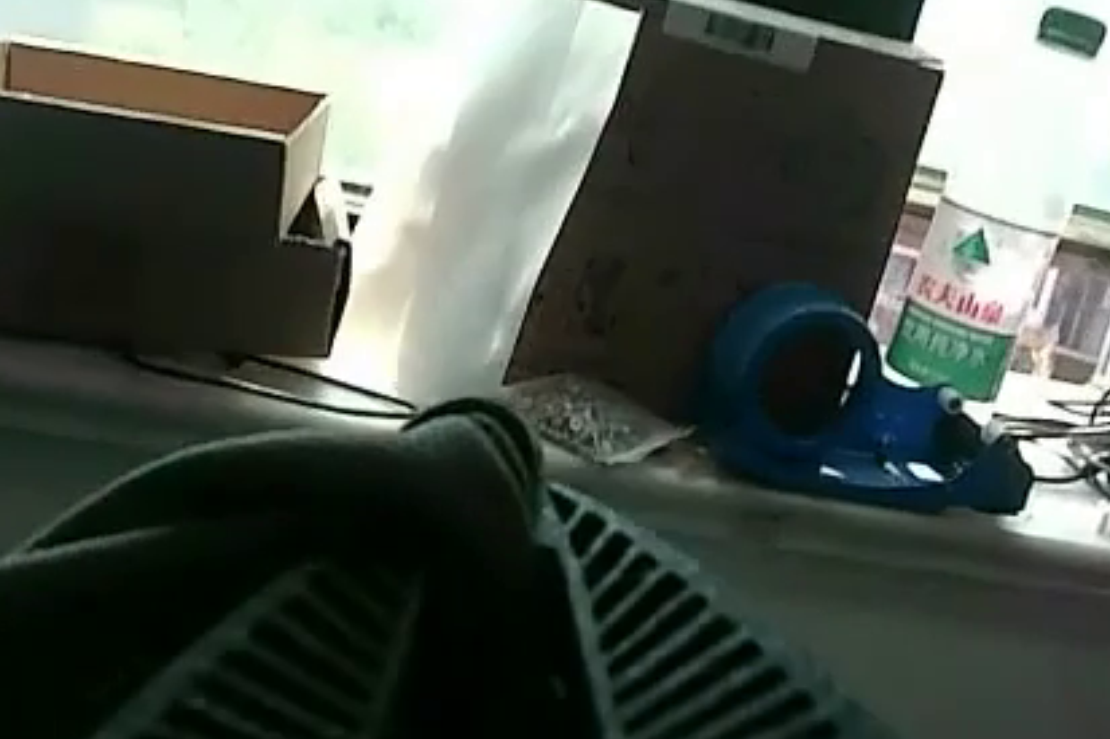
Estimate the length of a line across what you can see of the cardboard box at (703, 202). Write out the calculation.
True span ≈ 20.4 cm
Edge pixels: (652, 407), (753, 5)
Span in pixels = √((753 - 652)² + (407 - 5)²) = 414 px
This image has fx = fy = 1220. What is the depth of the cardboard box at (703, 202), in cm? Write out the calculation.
Distance = focal length × true span / span in pixels = 1220 × 20.4 / 414 = 60.1 cm
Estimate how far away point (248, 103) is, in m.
0.721
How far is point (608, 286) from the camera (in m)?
0.601
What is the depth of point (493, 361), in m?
0.565
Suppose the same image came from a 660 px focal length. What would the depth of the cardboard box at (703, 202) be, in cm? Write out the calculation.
Distance = focal length × true span / span in pixels = 660 × 20.4 / 414 = 32.5 cm
